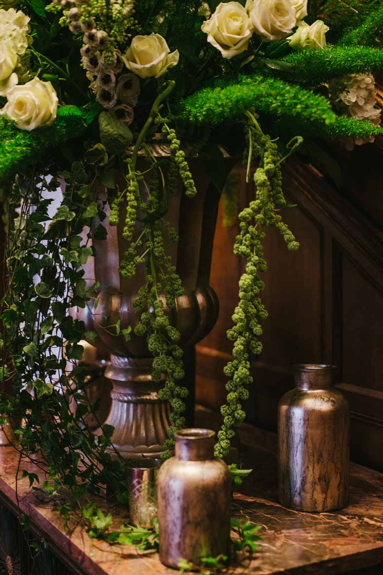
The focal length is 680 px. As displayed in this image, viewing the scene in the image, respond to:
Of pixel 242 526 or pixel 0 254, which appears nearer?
pixel 242 526

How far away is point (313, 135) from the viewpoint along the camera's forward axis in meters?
1.12

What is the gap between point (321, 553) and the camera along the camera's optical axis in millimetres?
925

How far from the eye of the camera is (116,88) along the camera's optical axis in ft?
3.41

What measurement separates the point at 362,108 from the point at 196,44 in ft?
0.95

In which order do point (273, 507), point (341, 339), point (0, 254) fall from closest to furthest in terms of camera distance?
point (273, 507) < point (341, 339) < point (0, 254)

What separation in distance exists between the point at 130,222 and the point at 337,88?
45cm

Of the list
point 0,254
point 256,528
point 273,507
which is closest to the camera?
point 256,528

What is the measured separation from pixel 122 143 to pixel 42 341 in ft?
1.34

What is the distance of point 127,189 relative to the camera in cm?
103

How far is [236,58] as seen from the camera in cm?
109

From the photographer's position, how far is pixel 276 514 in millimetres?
1080

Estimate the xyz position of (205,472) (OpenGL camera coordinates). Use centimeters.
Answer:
(2, -23, -86)

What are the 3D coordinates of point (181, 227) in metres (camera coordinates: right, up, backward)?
(-0.02, 0.11, -1.21)

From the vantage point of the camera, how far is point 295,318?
4.93 ft

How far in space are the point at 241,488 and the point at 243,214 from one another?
1.82 feet

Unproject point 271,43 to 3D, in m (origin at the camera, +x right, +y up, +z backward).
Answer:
(0.13, 0.40, -1.13)

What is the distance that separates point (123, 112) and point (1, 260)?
0.80m

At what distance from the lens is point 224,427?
98 centimetres

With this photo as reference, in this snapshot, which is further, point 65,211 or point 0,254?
point 0,254

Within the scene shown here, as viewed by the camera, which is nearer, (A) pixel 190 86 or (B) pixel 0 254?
(A) pixel 190 86

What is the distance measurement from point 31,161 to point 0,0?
28 cm

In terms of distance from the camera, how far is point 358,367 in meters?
1.34
